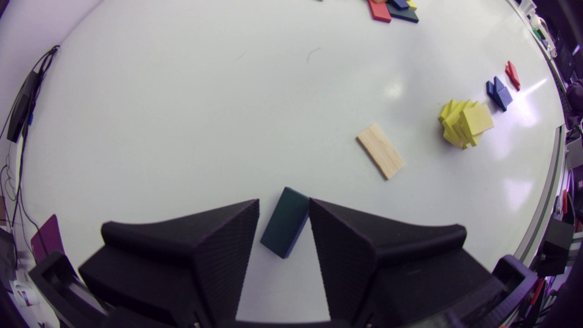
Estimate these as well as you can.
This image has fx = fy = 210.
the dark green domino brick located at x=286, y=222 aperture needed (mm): 23
